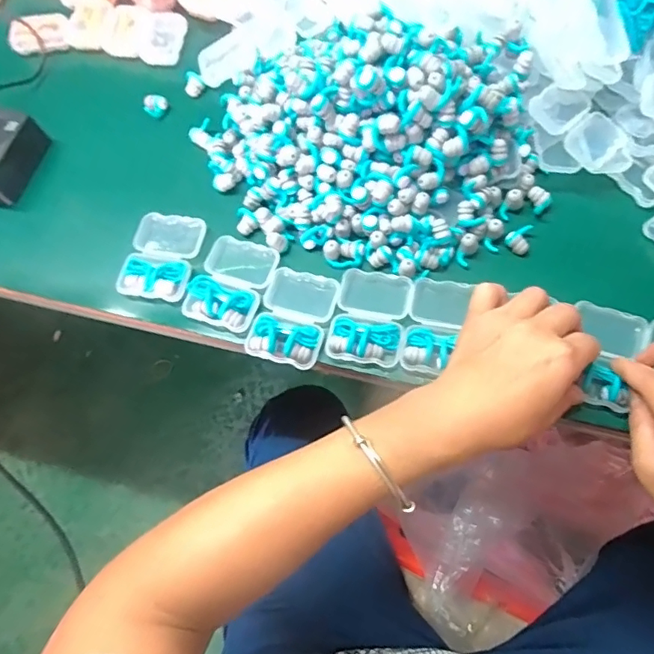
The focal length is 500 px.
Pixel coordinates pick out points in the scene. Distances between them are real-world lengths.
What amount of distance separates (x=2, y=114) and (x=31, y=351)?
0.946 meters

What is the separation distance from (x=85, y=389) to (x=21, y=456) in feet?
0.633

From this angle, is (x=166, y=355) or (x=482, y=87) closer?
(x=482, y=87)

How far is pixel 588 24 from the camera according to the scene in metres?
0.381

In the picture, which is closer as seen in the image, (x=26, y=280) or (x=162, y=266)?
(x=162, y=266)

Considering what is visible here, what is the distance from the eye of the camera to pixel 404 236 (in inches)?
16.03

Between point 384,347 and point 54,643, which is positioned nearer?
point 54,643

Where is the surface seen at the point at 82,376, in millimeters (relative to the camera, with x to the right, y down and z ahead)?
(-577, 122, 1249)

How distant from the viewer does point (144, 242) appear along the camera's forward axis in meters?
0.445

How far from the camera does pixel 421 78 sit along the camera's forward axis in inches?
14.62

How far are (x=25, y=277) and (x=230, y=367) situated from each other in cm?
73.7

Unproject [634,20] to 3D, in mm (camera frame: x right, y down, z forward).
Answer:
(233, -231, 379)

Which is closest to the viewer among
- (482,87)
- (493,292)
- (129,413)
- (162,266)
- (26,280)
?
(493,292)

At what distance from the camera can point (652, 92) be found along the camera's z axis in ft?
1.213

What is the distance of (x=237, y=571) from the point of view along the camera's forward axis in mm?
261

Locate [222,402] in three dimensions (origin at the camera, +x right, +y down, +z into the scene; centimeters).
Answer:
(-24.0, 17.8, 118.8)

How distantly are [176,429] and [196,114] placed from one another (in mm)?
844

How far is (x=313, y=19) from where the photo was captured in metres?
0.517

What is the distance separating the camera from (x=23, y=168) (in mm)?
489

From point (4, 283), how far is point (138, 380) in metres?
0.784

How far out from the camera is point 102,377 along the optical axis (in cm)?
123.9

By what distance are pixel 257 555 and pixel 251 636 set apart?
0.233 meters

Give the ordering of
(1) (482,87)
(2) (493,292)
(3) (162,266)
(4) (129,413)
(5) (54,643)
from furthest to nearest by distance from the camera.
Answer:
(4) (129,413)
(3) (162,266)
(1) (482,87)
(2) (493,292)
(5) (54,643)
